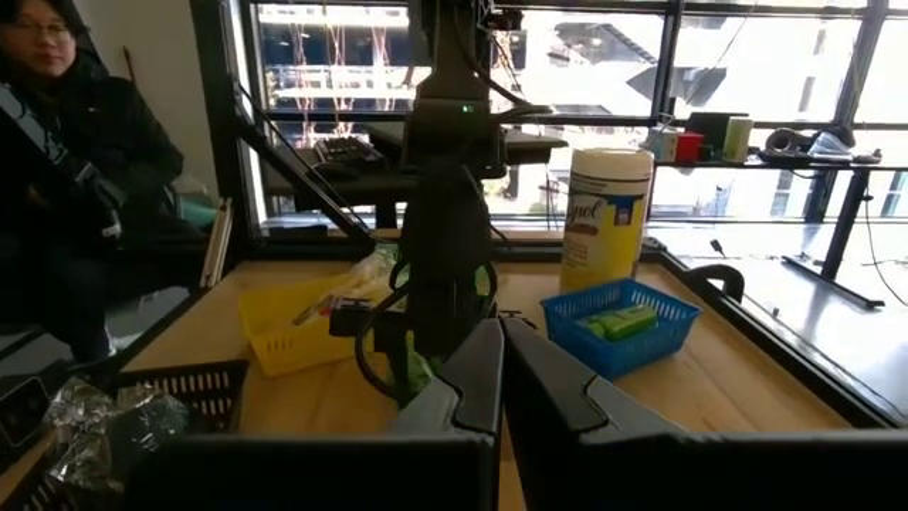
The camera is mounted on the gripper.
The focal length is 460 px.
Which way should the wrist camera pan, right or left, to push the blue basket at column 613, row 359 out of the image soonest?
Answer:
left
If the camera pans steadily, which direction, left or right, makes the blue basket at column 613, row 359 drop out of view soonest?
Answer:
left
